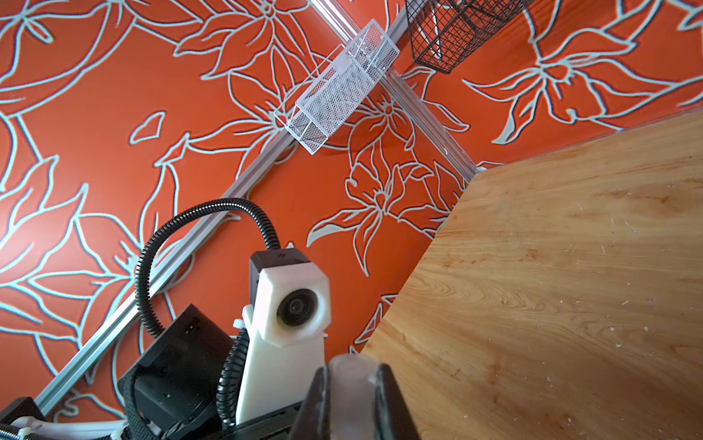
the point at (96, 14) depth (from camera)	0.566 m
the point at (667, 178) distance from viewpoint	0.361 m
Euclidean the point at (166, 264)–the point at (96, 14)	0.481 m
the point at (166, 264) camera range	0.567 m
distance from the point at (417, 411) to the point at (622, 198)	0.400 m
